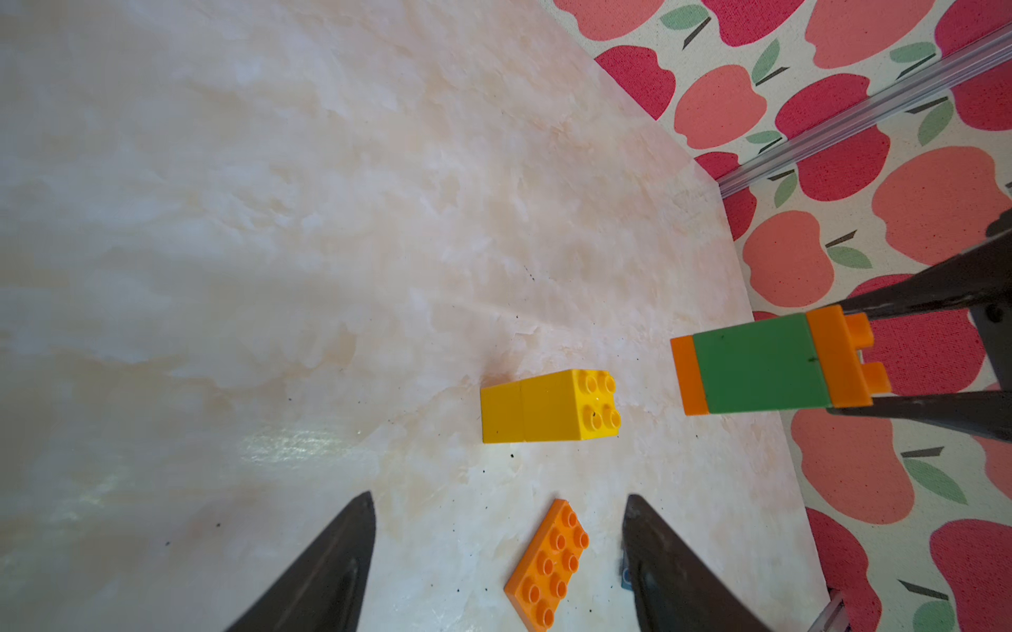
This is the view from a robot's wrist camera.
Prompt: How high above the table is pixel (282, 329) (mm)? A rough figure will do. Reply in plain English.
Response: It's 0 millimetres up.

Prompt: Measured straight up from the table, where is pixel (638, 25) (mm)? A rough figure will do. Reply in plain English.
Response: It's 52 millimetres up.

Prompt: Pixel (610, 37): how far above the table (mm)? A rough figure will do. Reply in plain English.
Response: It's 19 millimetres up.

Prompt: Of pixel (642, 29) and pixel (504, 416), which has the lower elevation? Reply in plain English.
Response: It's pixel (504, 416).

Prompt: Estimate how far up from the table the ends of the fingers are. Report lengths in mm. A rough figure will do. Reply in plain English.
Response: I'd estimate 105 millimetres.

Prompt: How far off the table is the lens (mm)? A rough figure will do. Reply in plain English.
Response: It's 188 millimetres up.

